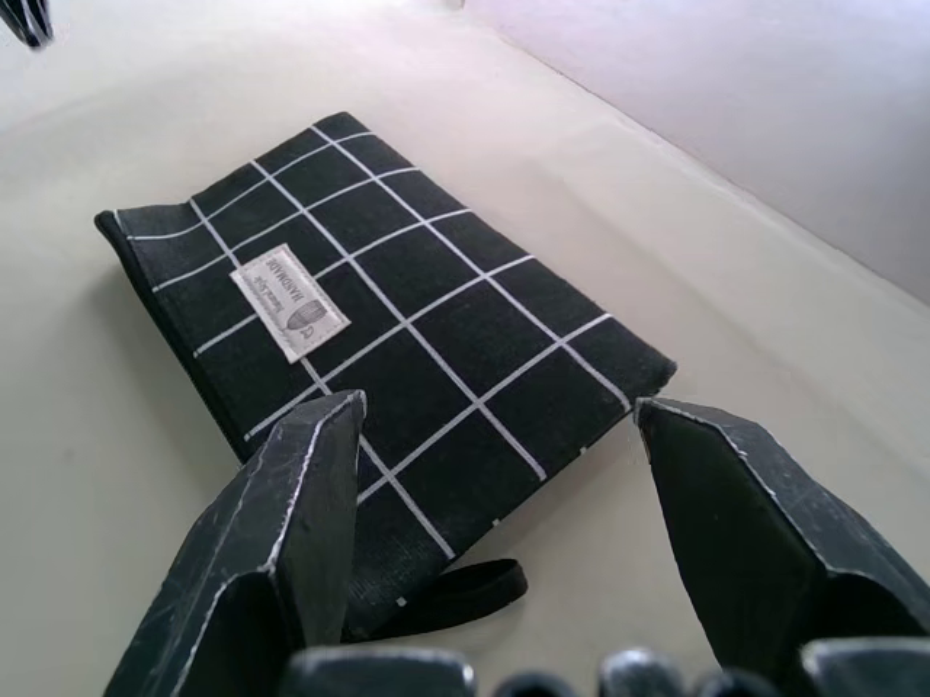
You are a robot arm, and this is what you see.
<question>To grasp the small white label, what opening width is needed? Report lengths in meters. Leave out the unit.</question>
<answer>0.024</answer>
